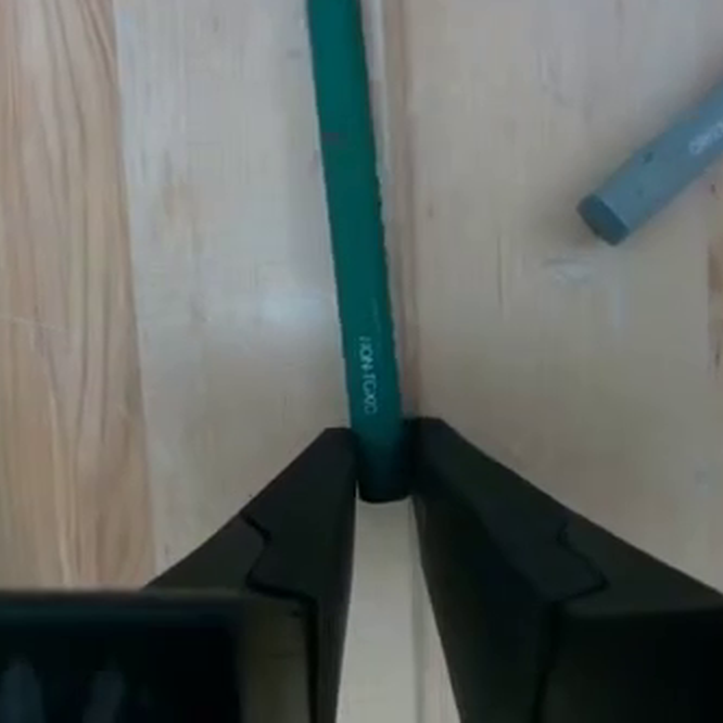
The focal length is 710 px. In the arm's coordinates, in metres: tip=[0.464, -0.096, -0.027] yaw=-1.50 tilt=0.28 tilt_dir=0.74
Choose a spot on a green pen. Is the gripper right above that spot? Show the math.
Green pen: at (376, 387)
Where the gripper would land: (391, 461)
Offset right in the image ≈ 0.001 m
Offset up in the image ≈ 0.018 m
Image right, in the arm's axes = (cos(yaw), sin(yaw)) = (cos(-1.50), sin(-1.50)) = (0.071, -0.997)
Image up, in the arm's axes = (-sin(yaw), cos(yaw)) = (0.997, 0.071)
Move = offset right · image right + offset up · image up = 0.001 · (0.071, -0.997) + 0.018 · (0.997, 0.071) = (0.018, 0.000) m
New position = tip + move = (0.464, -0.096) + (0.018, 0.000) = (0.482, -0.096) m
Distance to move = √(0.018² + 0.000²) = 0.018 m
Lined up (within 0.02 m)? 0.018 < 0.02, so yes
